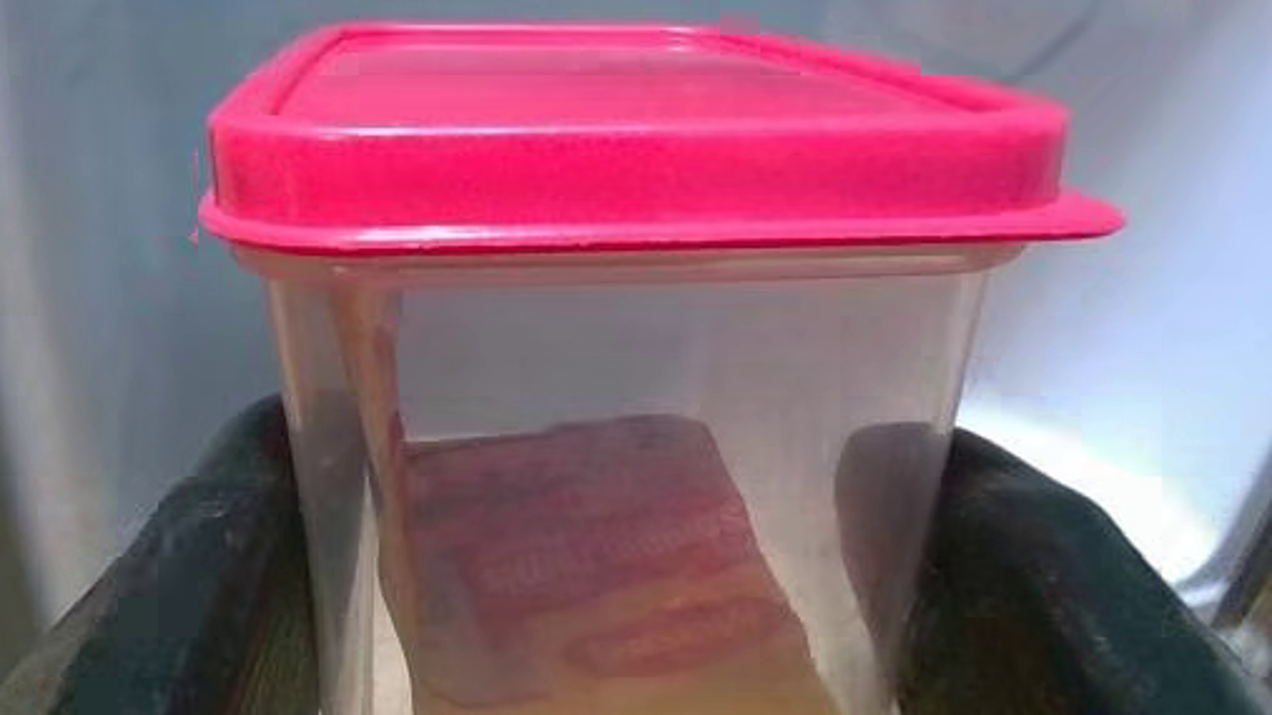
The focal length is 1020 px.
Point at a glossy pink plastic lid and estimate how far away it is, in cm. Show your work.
Pixel: (630, 131)
Opposite edges: (206, 140), (1065, 140)
Apparent size = 1065 - 206 = 859 px
Real size ≈ 5.9 cm
Depth = focal length × real size / apparent size = 1020 × 5.9 / 859 = 7.0 cm
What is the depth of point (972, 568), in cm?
7.9
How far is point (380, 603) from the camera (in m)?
0.087
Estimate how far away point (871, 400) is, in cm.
8.0
